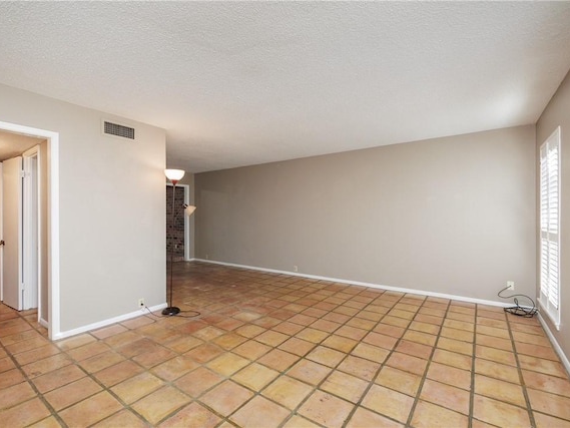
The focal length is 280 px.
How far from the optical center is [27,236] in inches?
142

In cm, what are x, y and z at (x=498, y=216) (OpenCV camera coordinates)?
(295, 3, 395)

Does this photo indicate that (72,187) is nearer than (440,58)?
No

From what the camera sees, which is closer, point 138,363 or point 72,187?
point 138,363

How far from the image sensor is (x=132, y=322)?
327cm

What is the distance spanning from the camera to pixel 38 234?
3.31 meters

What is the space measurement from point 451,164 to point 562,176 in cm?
181

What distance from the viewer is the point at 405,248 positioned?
15.2ft

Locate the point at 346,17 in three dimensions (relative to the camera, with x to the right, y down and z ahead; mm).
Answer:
(361, -1170, 1670)

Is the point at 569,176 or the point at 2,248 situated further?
the point at 2,248

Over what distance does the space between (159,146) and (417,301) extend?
4293mm

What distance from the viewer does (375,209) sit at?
4895mm

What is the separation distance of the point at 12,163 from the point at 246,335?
3.94 metres

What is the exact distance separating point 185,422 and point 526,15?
10.5 ft

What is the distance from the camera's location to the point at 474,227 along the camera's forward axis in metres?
4.11

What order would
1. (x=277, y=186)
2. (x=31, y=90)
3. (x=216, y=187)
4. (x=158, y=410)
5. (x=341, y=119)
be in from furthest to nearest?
(x=216, y=187) > (x=277, y=186) > (x=341, y=119) > (x=31, y=90) > (x=158, y=410)

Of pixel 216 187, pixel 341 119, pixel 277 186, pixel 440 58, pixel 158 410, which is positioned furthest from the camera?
pixel 216 187

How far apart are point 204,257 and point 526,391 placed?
6747 mm

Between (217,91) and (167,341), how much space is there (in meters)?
2.53

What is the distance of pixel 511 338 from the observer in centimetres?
296

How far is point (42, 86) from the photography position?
2.49 meters

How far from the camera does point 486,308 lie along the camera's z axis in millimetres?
3880

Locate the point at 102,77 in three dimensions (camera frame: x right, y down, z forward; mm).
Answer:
(-1574, -1174, 2354)
